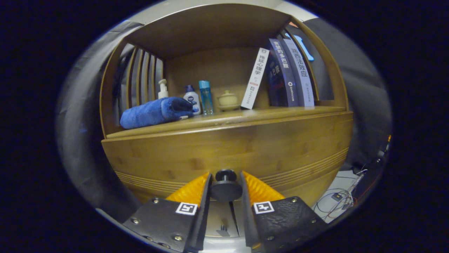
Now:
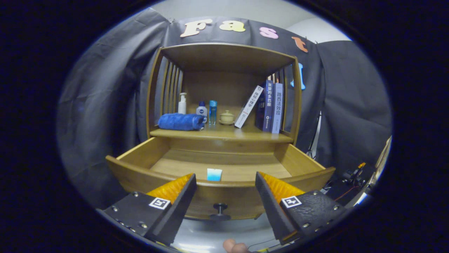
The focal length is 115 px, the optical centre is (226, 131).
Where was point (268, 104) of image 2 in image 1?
[285, 66]
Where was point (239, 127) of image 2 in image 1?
[249, 107]
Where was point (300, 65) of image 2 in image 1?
[298, 37]
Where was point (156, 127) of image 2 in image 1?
[120, 128]
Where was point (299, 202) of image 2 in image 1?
on the gripper
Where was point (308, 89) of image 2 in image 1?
[317, 60]
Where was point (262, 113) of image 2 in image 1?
[280, 80]
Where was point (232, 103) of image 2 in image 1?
[232, 82]
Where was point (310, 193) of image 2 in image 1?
on the gripper
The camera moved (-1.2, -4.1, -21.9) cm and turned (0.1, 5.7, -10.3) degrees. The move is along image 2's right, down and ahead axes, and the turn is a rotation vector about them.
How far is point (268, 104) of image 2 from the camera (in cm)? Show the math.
Same point in image 1: (285, 66)
Lens distortion: too large to triangulate
Depth by eye ≈ 47.4 cm
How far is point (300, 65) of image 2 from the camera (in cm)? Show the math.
Same point in image 1: (298, 37)
Lens distortion: too large to triangulate
Depth by eye ≈ 68.1 cm
